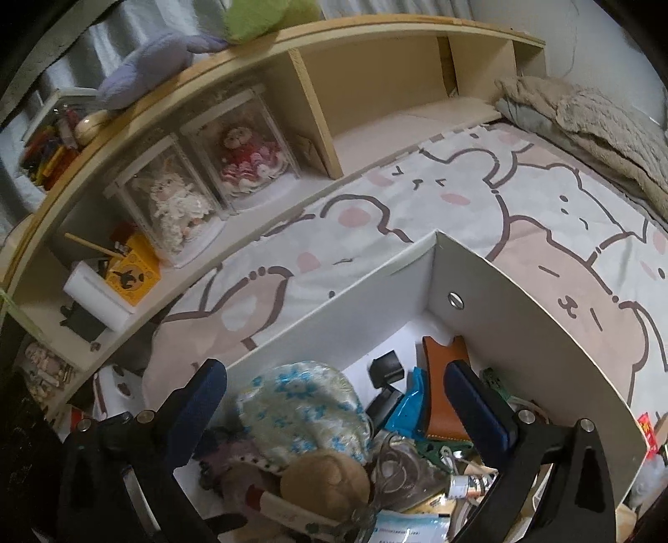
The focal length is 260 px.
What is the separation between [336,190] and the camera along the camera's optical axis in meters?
0.412

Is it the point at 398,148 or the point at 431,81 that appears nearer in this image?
the point at 398,148

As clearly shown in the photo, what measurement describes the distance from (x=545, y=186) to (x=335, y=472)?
54.2cm

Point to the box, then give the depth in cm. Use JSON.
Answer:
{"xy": [522, 301], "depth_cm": 14.2}

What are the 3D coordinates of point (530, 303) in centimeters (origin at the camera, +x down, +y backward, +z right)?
(1.1, -13.5, 12.9)

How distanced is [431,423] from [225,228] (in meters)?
0.447

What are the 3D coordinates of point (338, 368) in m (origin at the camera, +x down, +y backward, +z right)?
(0.080, -0.245, 0.002)

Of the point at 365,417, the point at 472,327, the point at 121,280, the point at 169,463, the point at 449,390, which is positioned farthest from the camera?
the point at 121,280

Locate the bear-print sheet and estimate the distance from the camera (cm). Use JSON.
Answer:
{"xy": [480, 200], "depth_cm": 35.6}

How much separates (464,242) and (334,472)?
12.20 inches

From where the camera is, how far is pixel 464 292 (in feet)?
0.651

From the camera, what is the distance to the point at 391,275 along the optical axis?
0.187 m

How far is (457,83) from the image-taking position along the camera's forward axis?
632 millimetres

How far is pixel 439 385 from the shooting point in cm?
19.4

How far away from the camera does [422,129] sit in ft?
1.630

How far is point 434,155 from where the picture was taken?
435mm

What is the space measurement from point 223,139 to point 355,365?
459 mm

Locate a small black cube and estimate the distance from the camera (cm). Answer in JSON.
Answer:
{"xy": [386, 369], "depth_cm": 22.2}

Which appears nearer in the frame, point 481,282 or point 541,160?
point 481,282

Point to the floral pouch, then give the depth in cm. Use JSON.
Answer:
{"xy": [304, 405], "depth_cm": 17.1}

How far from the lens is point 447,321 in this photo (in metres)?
0.245
